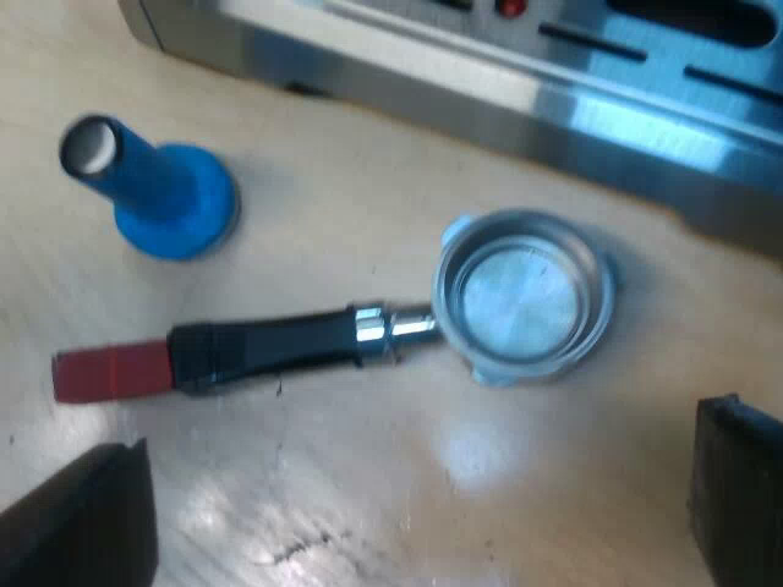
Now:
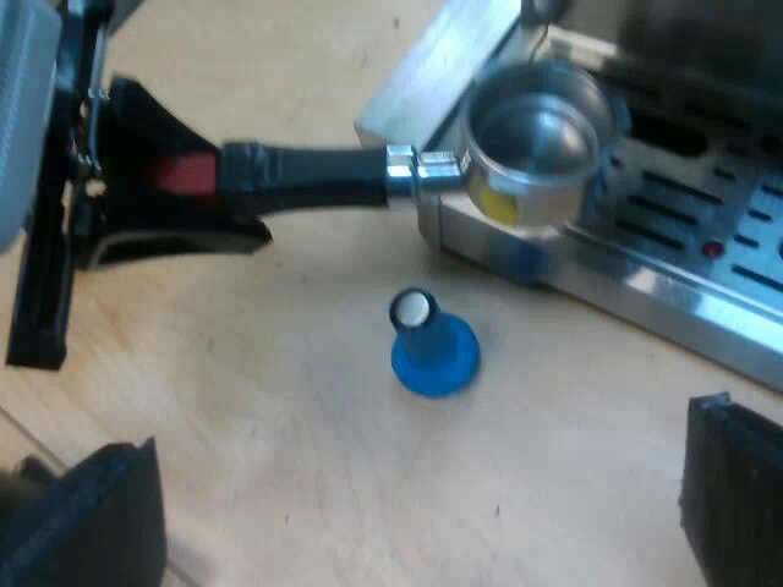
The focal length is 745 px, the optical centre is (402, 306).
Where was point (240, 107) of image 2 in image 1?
out of view
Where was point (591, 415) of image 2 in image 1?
[388, 256]
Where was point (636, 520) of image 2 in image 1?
[449, 383]
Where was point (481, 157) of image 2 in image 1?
out of view
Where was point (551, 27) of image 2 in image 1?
out of view
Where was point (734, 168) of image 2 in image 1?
out of view
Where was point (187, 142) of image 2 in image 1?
out of view
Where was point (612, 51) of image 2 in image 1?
out of view
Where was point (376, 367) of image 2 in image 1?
[103, 228]
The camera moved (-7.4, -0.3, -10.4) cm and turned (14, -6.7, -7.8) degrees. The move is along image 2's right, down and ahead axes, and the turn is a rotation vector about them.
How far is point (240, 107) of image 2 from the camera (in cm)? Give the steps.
Same point in image 1: out of view, so can't triangulate
Depth ≈ 55.7 cm
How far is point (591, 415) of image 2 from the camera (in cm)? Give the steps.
Same point in image 1: (388, 256)
Lens distortion: small
Corrected for the turn = (388, 256) rotated by (-14, 6.7, 7.8) degrees = (470, 444)
Disparity in x = 470 − 591 = -121 px
Pixels from centre = 470 − 402 = 68 px
Depth = (focal length × move right − pixels from centre × move ahead) ÷ disparity = (745 × (-7.4) − 68 × (-10.4)) ÷ (-121) = (-5513 − (-707.2)) ÷ (-121) = -4805.8 ÷ (-121) = 39.7 cm
